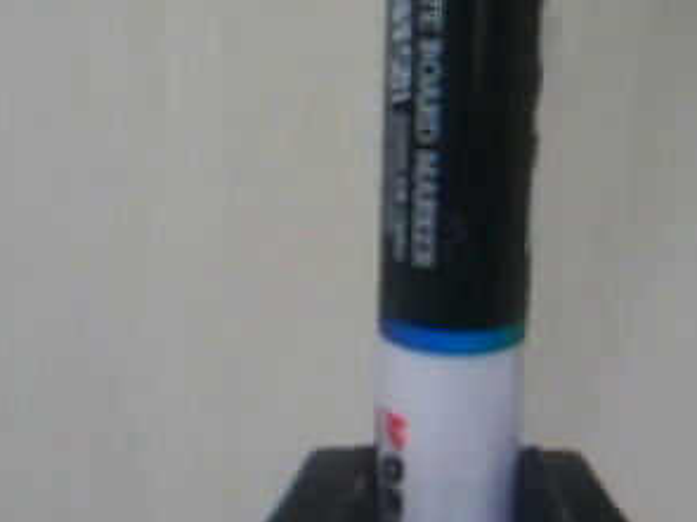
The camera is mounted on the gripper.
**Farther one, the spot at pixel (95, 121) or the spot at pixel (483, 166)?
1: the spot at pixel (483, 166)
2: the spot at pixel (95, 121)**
2: the spot at pixel (95, 121)

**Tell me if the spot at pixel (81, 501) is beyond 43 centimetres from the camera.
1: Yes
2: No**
2: No

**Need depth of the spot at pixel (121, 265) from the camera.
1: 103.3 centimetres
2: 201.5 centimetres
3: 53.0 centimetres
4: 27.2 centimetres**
4: 27.2 centimetres

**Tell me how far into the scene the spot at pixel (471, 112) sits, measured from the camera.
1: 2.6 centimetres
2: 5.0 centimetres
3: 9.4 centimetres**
3: 9.4 centimetres

